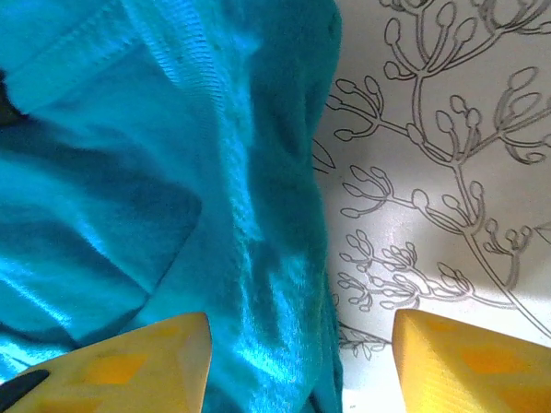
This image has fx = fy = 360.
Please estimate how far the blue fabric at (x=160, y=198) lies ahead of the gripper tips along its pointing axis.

2.6 centimetres

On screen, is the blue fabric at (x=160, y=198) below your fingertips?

No

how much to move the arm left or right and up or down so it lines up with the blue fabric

Left by 4.1 centimetres / up by 2.5 centimetres

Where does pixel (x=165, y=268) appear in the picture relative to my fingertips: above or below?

Above

